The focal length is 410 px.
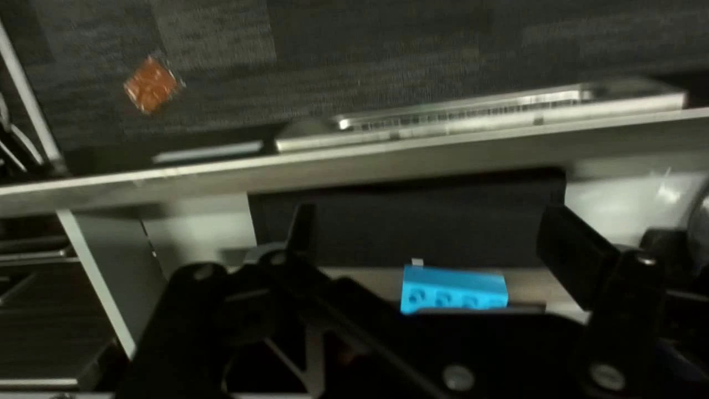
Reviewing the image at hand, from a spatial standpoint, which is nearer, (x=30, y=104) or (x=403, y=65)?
(x=403, y=65)

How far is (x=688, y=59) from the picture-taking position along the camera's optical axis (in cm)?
97.4

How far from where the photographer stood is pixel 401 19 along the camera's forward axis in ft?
3.384

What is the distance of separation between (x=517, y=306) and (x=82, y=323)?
386 millimetres

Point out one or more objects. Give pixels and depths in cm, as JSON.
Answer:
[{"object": "small orange packet", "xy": [149, 85], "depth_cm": 122.7}, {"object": "floor", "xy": [359, 45], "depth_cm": 107.7}]

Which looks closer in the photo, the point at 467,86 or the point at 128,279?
the point at 128,279

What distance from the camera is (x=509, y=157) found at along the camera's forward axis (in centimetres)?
22.3

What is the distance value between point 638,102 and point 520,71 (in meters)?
0.902

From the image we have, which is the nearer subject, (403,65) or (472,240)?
(472,240)

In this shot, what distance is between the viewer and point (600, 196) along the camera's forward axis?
27.7cm

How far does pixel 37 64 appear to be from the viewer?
1230 mm

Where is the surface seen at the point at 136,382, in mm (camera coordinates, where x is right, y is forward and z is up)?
(-39, 73, -33)

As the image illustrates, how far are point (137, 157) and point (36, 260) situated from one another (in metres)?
0.373

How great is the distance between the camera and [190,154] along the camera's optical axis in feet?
0.881

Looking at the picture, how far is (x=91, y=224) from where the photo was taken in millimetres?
296

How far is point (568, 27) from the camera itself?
0.979 m

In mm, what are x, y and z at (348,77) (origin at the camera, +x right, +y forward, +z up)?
(-23, 1121, 341)

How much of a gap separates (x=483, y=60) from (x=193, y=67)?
0.808m
